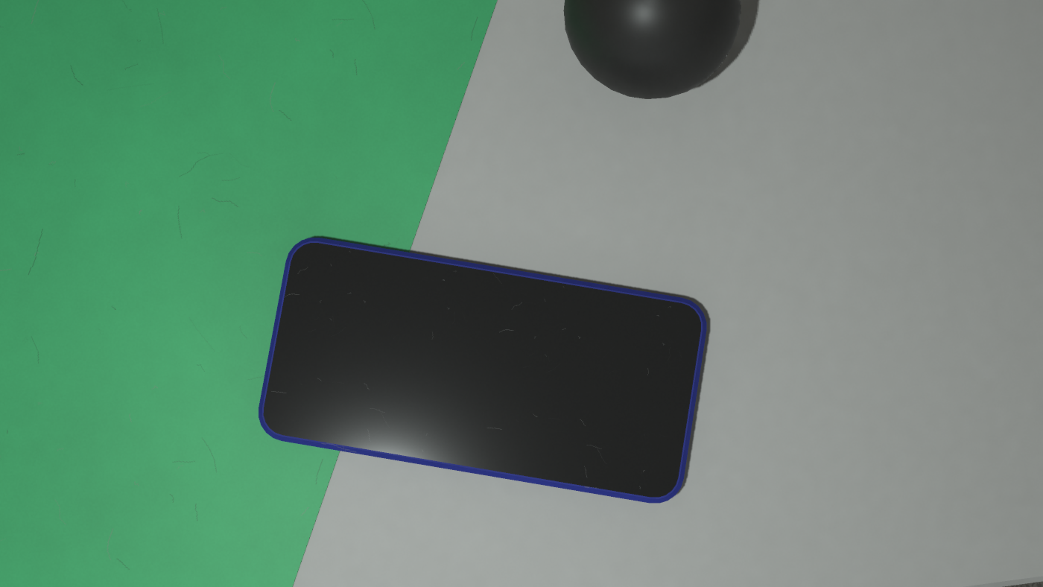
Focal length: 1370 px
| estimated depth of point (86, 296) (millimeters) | 460 |
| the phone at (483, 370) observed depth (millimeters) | 449 |
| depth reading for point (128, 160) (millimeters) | 465 |
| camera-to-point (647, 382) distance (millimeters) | 448 |
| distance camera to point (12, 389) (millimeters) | 457 |
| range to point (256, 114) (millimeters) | 466 |
